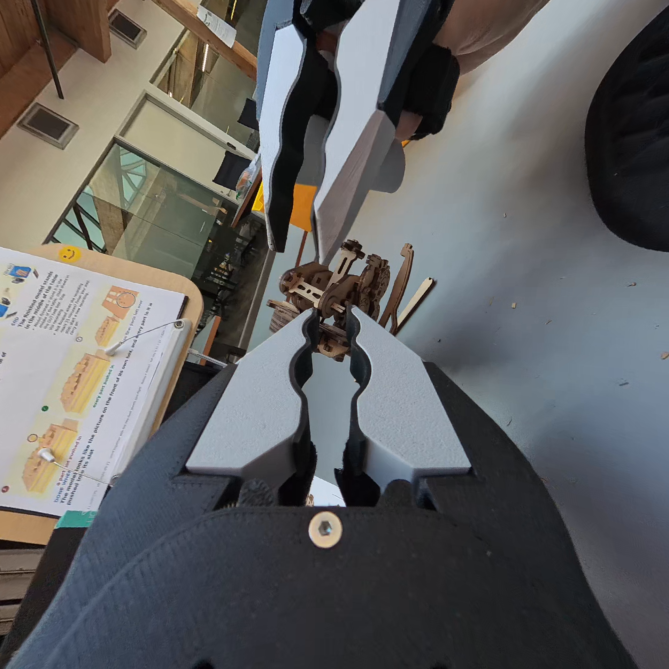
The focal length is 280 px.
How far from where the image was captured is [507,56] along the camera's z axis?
225 millimetres

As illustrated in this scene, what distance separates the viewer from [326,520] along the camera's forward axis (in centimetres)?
5.2

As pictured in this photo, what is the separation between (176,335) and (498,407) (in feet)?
1.206

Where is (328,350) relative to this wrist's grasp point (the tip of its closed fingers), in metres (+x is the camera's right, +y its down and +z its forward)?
(-0.003, 0.023, 0.005)

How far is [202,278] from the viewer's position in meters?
4.385

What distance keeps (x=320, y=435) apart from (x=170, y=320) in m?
0.267

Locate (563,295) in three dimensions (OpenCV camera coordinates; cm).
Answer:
(11.0, -1.9, 13.5)

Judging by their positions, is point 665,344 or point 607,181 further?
point 607,181

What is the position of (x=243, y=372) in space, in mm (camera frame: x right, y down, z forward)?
(-30, 12, 92)

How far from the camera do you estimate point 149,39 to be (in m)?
4.218

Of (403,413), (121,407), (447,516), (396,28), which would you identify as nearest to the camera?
(447,516)

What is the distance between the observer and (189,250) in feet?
13.456

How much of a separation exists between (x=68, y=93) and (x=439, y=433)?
5720 millimetres

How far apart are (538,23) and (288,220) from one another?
24.9 centimetres

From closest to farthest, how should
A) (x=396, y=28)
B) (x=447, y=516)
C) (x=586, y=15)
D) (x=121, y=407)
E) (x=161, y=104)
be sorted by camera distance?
(x=447, y=516) → (x=396, y=28) → (x=586, y=15) → (x=121, y=407) → (x=161, y=104)

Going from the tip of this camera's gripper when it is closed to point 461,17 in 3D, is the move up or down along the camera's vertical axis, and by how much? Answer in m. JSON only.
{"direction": "up", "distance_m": 0.118}

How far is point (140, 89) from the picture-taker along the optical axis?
4.019m

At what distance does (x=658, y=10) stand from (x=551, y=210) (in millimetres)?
107

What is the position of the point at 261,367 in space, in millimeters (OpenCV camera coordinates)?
(-24, 11, 94)

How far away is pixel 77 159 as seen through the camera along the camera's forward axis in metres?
3.455

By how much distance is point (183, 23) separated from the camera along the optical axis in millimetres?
3313

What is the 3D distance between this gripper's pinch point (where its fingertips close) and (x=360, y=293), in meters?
0.019

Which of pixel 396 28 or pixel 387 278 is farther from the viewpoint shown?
pixel 387 278

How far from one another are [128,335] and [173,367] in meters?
0.072

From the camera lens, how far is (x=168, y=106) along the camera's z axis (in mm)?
4205

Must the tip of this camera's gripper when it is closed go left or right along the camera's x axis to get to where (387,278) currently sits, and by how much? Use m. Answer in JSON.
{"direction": "right", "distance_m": 0.033}

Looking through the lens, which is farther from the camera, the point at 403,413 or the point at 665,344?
the point at 665,344
